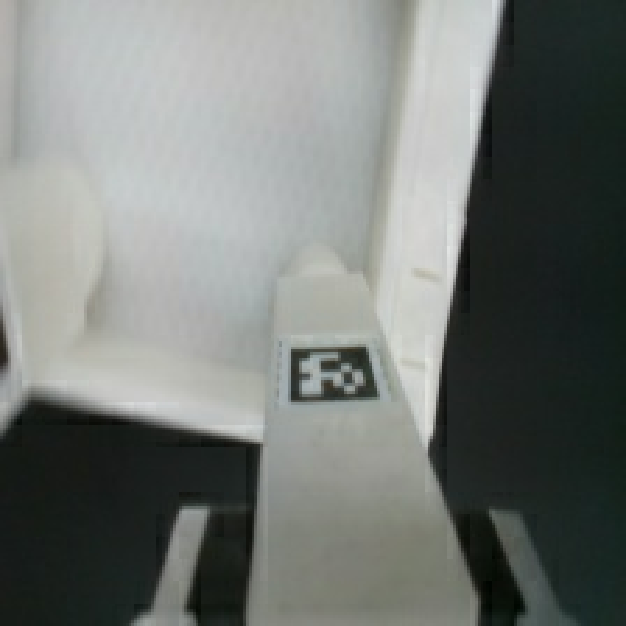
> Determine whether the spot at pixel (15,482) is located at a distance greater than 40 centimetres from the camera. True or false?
false
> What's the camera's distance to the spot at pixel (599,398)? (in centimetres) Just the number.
21.0
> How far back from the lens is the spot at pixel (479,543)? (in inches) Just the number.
3.2
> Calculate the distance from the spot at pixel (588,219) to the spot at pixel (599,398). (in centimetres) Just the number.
5.0
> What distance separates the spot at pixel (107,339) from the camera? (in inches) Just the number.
7.2
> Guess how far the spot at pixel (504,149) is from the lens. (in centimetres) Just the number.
18.9
